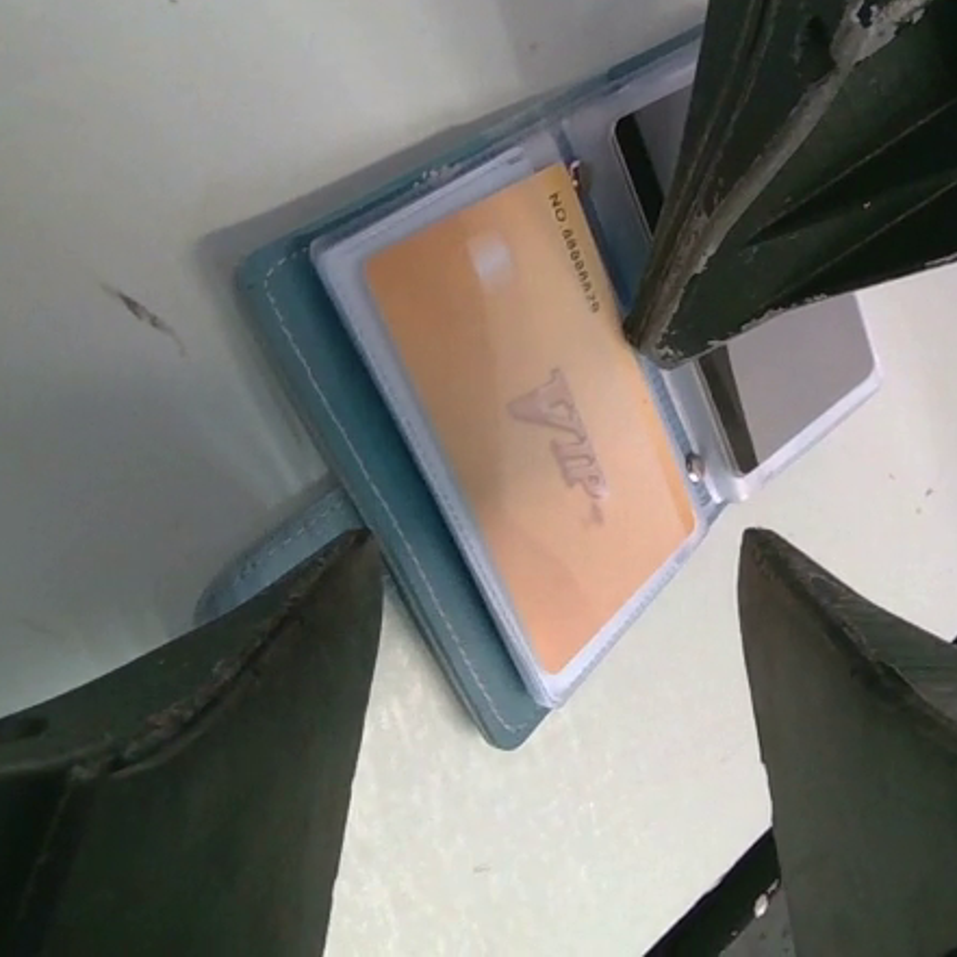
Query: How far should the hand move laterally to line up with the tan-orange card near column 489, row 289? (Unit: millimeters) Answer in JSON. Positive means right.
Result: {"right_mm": -12}
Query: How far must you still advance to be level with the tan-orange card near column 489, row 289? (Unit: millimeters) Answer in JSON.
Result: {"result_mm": 47}
